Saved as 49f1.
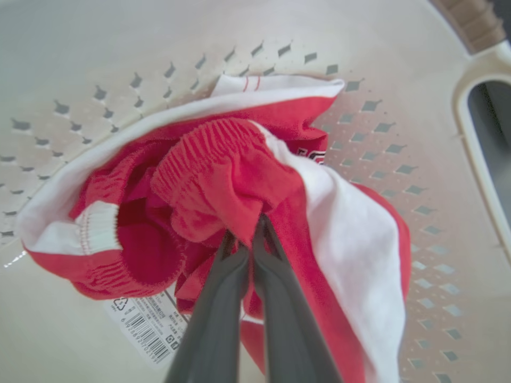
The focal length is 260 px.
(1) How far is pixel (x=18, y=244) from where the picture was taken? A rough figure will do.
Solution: I'd estimate 16 cm.
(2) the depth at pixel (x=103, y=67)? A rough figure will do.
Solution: It's about 8 cm away.
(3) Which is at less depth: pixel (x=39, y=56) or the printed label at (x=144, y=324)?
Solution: Pixel (x=39, y=56) is closest.
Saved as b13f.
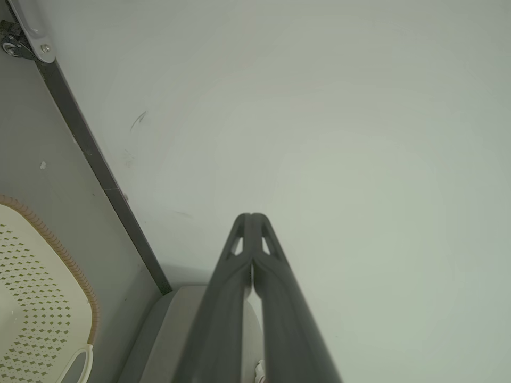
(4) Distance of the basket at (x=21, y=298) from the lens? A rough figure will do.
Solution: About 42 cm from the camera.
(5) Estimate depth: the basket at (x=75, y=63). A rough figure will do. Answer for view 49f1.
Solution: Around 7 cm.
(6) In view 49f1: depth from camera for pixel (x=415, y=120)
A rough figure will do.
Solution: The camera is 12 cm from pixel (x=415, y=120).
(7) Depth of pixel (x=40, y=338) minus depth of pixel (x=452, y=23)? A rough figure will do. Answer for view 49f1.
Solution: The gap is 7 cm.
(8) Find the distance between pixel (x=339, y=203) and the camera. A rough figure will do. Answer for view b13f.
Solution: It's roughly 63 cm from the lens.
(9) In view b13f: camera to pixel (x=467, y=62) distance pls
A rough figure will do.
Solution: That's 44 cm.
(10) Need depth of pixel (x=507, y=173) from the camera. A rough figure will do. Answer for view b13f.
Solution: About 55 cm from the camera.
